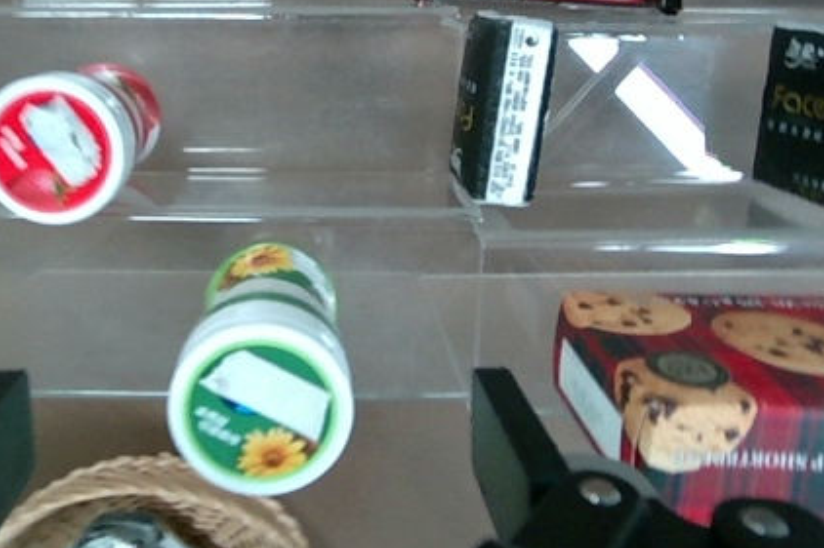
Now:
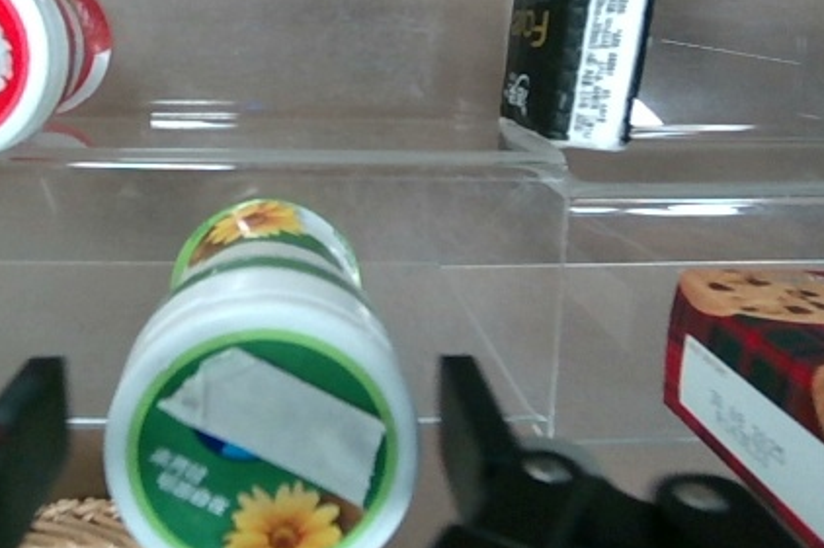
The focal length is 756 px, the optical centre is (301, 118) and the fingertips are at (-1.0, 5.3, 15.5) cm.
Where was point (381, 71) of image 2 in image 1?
[361, 136]
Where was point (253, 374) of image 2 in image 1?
[253, 365]
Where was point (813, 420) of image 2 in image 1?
[613, 396]
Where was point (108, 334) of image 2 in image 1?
[166, 323]
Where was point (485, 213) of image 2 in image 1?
[424, 251]
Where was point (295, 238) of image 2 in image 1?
[287, 275]
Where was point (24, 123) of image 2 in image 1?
[108, 197]
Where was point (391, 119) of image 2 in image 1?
[368, 173]
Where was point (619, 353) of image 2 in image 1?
[525, 349]
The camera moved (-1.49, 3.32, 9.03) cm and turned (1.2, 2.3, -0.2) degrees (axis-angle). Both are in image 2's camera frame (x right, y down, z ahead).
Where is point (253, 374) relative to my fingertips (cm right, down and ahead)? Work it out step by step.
Match in image 1: (253, 365)
Lens distortion: small
Without the rotation = (253, 365) rotated by (-1.2, -2.3, 0.2) degrees = (221, 383)
Disparity in x = 221 - 253 = -32 px
Pixels from centre = 221 - 301 = -80 px
Depth = (focal length · move right - pixels from centre · move ahead) / disparity = (756 · (-1.49) - (-80) · 9.03) / (-32) = (-1126.44 - (-722.4)) / (-32) = -404.04 / (-32) = 12.6 cm
Right of the camera = (x - centre x) · depth / focal length = (253 - 301) · 12.6 / 756 = -0.8 cm
Down from the camera = (y - centre y) · depth / focal length = (374 - 118) · 12.6 / 756 = 4.3 cm
From the fingertips = (right, down, depth) - fingertips = (-0.8, 4.3, 12.6) - (-1.0, 5.3, 15.5) = (0.2, -1.0, -2.9) cm
Would closing now pinch that exact spot? maybe
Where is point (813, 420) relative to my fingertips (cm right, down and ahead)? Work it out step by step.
Match in image 1: (613, 396)
Lens distortion: small
Without the rotation = (613, 396) rotated by (-1.2, -2.3, 0.2) degrees = (579, 411)
Disparity in x = 579 - 813 = -234 px
Pixels from centre = 579 - 301 = 278 px
Depth = (focal length · move right - pixels from centre · move ahead) / disparity = (756 · (-1.49) - 278 · 9.03) / (-234) = (-1126.44 - 2510.34) / (-234) = -3636.78 / (-234) = 15.5 cm
Right of the camera ≈ 10.6 cm
Down from the camera ≈ 6.3 cm
From the fingertips = (right, down, depth) - fingertips = (10.6, 6.3, 15.5) - (-1.0, 5.3, 15.5) = (11.6, 1.0, 0.0) cm
Would closing now pinch that exact spot? no
